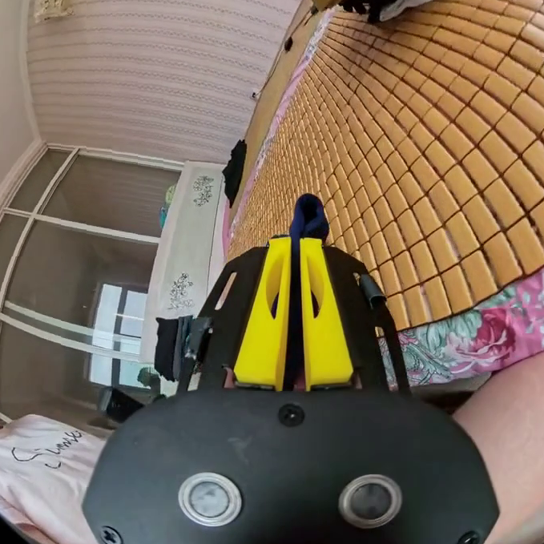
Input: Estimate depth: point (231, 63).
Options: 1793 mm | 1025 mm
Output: 1025 mm
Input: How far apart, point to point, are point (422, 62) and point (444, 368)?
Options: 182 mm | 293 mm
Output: 293 mm
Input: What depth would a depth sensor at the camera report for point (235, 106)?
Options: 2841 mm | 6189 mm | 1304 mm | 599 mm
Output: 1304 mm
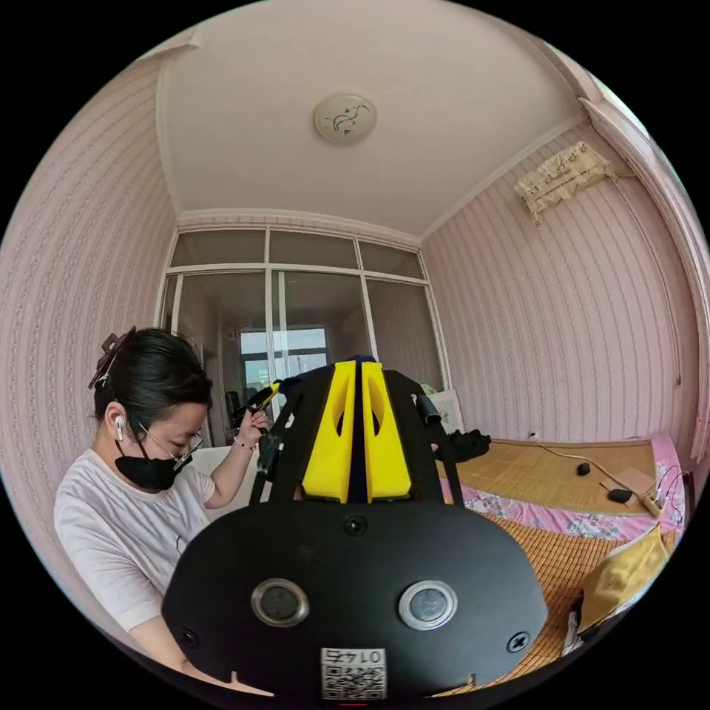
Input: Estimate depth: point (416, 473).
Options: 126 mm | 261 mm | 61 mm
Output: 61 mm
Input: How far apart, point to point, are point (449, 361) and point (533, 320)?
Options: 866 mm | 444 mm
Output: 866 mm
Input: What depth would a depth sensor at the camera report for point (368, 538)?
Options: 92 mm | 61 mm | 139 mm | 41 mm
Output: 41 mm
